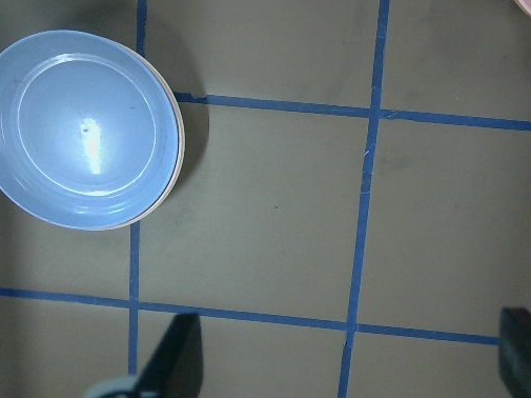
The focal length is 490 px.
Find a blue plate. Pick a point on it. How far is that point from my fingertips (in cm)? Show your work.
Where the fingertips would meet: pixel (347, 321), depth ≈ 16.0 cm
Blue plate: pixel (76, 126), depth ≈ 52.0 cm
Ahead = object depth - fingertip depth = 52.0 - 16.0 = 36.0 cm
Right of the fingertips ≈ -26.2 cm
Down from the fingertips ≈ -7.7 cm
Distance = √(ahead² + right² + down²) = √(36.0² + (-26.2)² + (-7.7)²) = 45.2 cm
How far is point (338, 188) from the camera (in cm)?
52.2
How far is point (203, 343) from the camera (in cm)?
56.1
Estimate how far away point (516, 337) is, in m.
0.134
